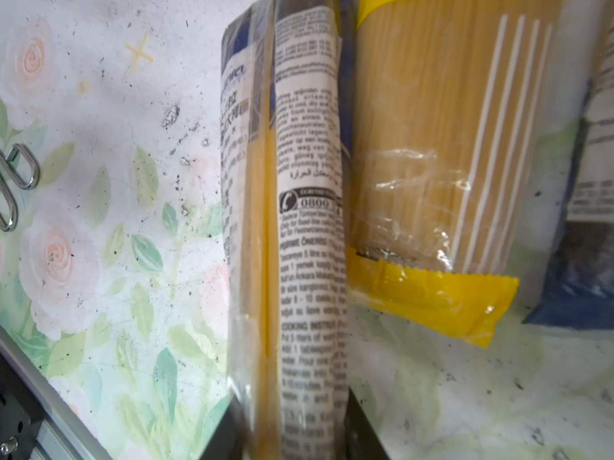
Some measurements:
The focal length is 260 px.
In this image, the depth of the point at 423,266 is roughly 10.2 centimetres.
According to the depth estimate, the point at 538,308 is 10.9 centimetres from the camera.
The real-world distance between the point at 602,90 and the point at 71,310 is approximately 34.5 centimetres.
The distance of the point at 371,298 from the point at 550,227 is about 8.4 centimetres.
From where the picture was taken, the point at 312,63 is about 8.9 centimetres away.
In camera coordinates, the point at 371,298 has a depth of 11.2 centimetres.
